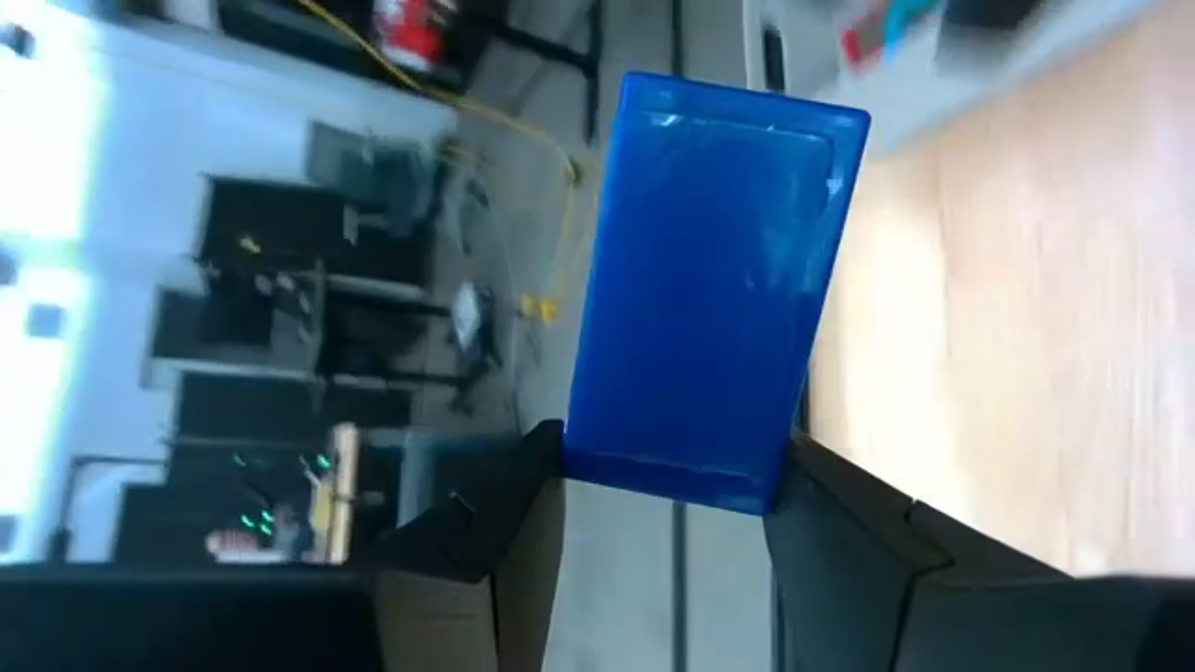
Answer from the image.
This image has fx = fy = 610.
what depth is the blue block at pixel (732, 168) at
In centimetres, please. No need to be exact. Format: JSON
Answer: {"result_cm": 8}
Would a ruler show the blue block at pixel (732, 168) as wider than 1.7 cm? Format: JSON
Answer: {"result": true}
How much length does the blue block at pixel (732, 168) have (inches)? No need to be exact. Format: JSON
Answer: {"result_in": 2}
